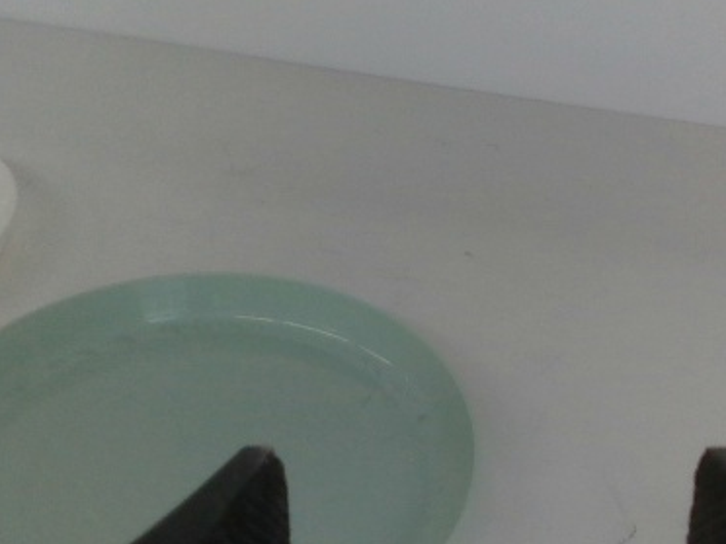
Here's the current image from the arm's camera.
(1) Tell me how much farther the gripper must advance to line up with the mint green bowl at (69, 429). In centimetres, please.
Solution: about 17.6 centimetres
(2) how far sideways is the mint green bowl at (69, 429) from the tool tip
In centimetres, please.
Solution: 14.3 centimetres to the left
